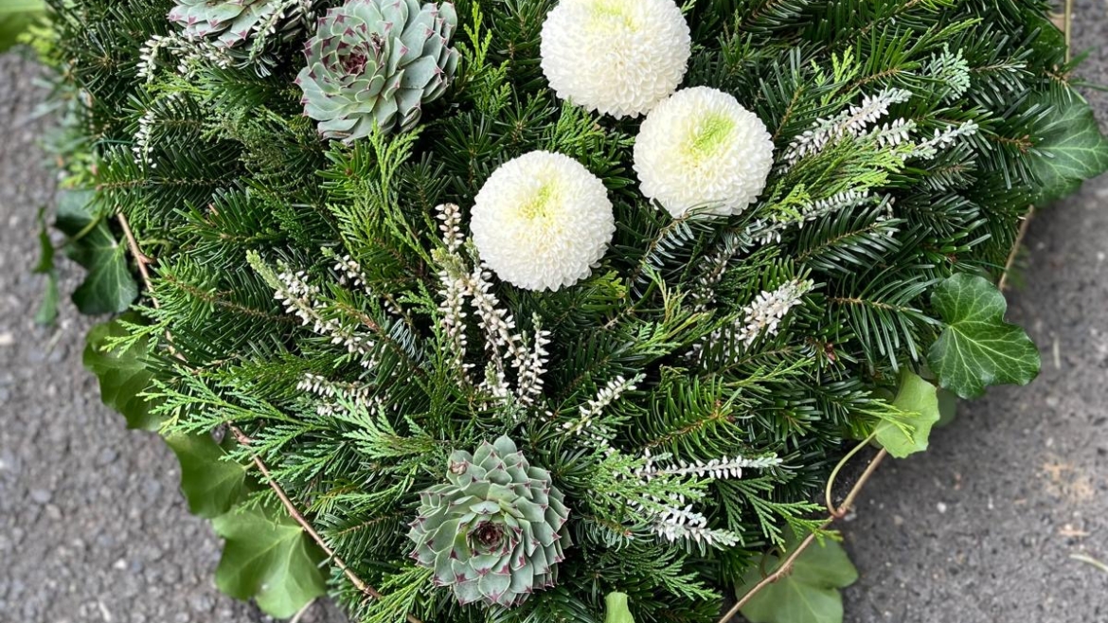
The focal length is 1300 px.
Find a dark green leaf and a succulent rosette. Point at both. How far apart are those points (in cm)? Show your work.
Dark green leaf: at (96, 258), depth: about 69.3 cm
Succulent rosette: at (492, 525), depth: about 53.5 cm
Gap across the image: about 24.8 cm
Depth gap = 69.3 - 53.5 = 15.8 cm
Distance = sqrt(gap across the image^2 + depth gap^2) = sqrt(24.8^2 + 15.8^2) = 29.4 cm
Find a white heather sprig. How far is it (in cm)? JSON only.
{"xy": [454, 290], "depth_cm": 53.0}
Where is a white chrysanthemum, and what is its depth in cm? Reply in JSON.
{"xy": [542, 221], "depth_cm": 52.1}
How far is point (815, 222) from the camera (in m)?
0.570
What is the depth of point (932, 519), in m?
0.705
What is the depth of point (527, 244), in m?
0.522
